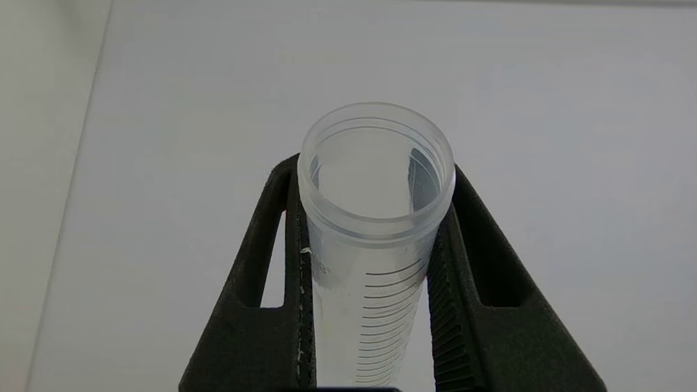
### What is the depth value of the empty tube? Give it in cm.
about 12.7cm

